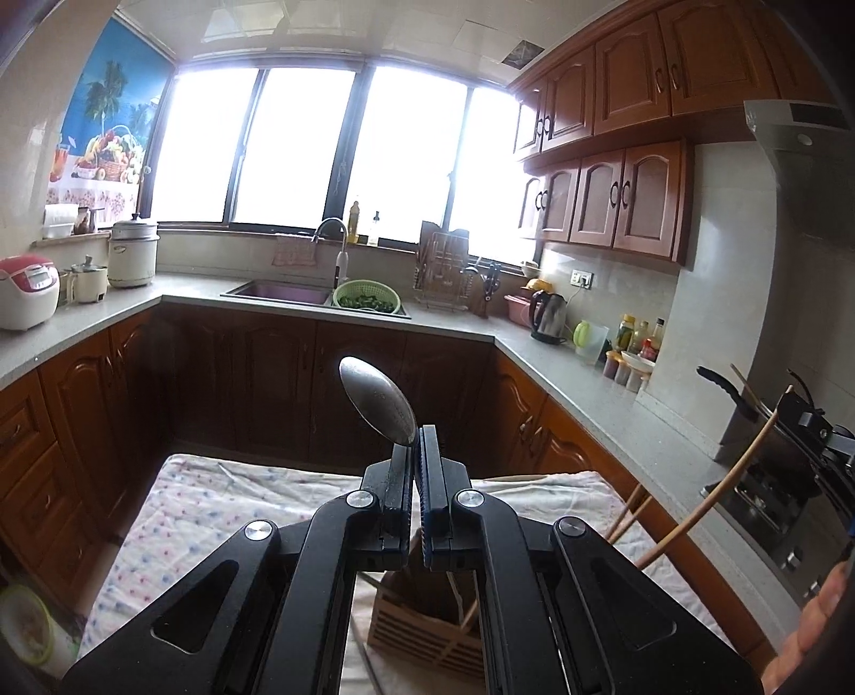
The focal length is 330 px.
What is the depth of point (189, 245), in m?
1.532
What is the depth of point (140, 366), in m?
0.971
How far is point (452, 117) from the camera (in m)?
1.672
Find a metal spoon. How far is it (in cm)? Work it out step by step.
Position in the image: (378, 399)
Edges: (362, 416), (394, 384)
Apparent size = √((394 - 362)² + (416 - 384)²) = 45 px
Real size ≈ 1.4 cm
Depth = focal length · real size / apparent size = 330 · 1.4 / 45 = 10.3 cm
